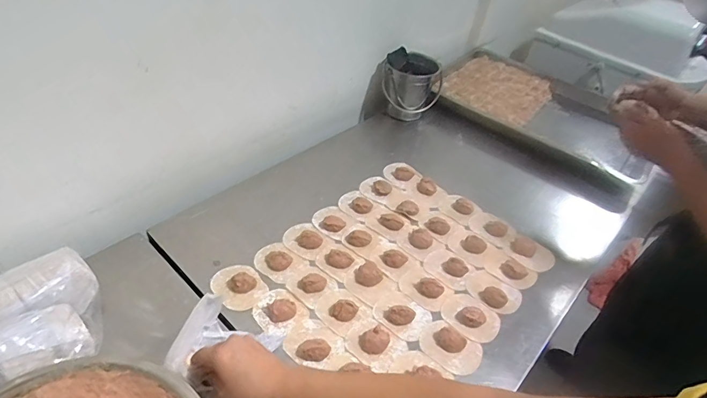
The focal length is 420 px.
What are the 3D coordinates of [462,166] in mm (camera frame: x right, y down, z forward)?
(276, -83, 1072)

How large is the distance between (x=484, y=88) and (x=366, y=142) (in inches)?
18.52

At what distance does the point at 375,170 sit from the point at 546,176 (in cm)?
42.8

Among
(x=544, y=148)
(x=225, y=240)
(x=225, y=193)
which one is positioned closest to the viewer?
(x=225, y=240)

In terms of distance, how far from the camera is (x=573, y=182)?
1.00 metres

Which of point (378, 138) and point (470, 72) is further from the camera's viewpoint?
point (470, 72)

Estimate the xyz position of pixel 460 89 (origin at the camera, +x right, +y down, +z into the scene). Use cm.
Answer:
(31.3, -32.1, 124.3)

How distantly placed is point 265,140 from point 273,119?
46mm

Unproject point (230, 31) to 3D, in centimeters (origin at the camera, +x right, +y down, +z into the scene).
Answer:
(-22.3, -30.4, 77.0)

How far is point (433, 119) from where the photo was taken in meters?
1.11

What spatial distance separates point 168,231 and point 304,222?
24.1cm

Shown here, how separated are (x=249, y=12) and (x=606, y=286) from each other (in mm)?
1775

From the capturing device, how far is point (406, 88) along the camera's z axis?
106.8 centimetres

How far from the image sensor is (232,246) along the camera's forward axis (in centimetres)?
73.3

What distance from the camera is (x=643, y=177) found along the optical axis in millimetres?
939

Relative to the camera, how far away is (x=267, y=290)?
0.68 meters

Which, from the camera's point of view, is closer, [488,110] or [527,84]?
[488,110]

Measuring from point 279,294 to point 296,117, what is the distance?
1.414ft

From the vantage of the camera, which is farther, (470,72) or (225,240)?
(470,72)

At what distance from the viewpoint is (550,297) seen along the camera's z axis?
0.73 meters

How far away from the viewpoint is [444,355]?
0.63 meters

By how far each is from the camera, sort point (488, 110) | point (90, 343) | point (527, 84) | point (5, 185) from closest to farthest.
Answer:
1. point (90, 343)
2. point (5, 185)
3. point (488, 110)
4. point (527, 84)

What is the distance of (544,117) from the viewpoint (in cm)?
121.0
